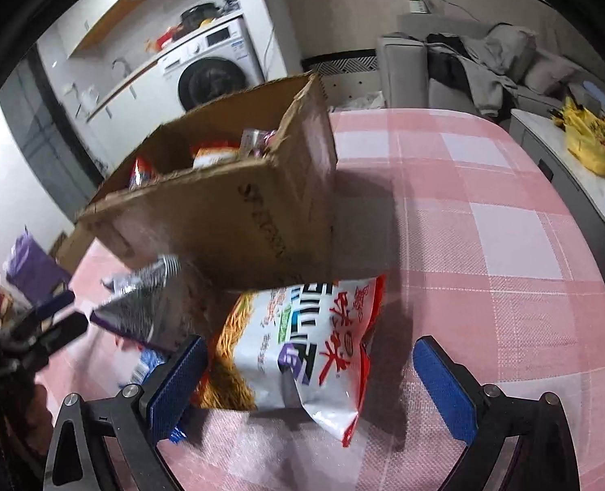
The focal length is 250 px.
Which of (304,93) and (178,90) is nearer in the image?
(304,93)

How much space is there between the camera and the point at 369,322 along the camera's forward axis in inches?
4.59

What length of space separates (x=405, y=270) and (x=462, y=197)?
113 mm

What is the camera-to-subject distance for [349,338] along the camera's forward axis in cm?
10.6

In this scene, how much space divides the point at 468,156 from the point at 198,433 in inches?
15.80

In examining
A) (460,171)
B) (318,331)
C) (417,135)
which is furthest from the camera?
(417,135)

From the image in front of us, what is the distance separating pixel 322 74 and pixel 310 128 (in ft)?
6.67

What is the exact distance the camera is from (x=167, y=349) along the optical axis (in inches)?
4.89

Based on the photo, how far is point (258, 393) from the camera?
104 mm

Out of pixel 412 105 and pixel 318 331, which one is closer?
pixel 318 331

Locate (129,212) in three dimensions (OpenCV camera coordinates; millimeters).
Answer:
(-120, -26, 143)

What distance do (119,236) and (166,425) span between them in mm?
176

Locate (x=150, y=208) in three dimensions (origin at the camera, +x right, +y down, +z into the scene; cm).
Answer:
(-9.5, -2.6, 13.5)

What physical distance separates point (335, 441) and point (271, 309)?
89mm

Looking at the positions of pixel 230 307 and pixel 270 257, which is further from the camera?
pixel 230 307

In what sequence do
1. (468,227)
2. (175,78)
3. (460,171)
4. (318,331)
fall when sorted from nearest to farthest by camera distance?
(318,331)
(468,227)
(460,171)
(175,78)

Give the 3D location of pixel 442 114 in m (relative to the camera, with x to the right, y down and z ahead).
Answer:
(0.246, -0.244, 0.351)

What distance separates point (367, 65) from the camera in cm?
155.8

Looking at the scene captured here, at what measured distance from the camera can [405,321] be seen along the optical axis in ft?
0.49

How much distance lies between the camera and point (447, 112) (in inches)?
14.04

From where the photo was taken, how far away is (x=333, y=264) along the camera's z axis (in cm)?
19.6

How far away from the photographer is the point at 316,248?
0.15 m

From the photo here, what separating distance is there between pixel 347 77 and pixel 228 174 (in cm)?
210.7
